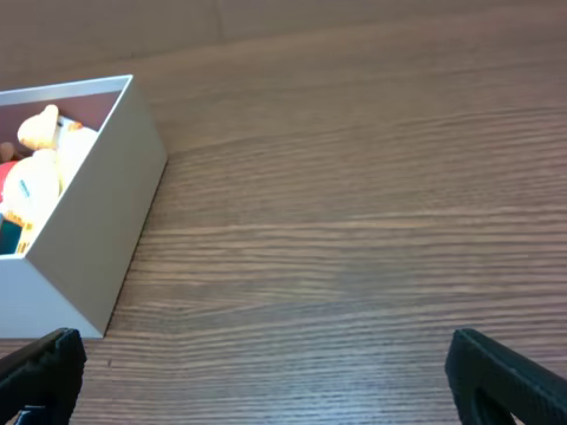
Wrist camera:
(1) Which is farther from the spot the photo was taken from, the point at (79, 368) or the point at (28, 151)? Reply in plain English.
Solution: The point at (28, 151) is deeper.
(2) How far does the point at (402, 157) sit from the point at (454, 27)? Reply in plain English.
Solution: My estimate is 10.8 inches.
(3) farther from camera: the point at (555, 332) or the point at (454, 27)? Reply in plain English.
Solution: Farther: the point at (454, 27)
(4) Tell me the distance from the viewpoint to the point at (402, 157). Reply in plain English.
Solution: Roughly 13.4 inches.
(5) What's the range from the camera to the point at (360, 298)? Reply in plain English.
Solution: Roughly 9.9 inches.
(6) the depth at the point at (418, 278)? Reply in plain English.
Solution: Roughly 10.1 inches from the viewpoint.
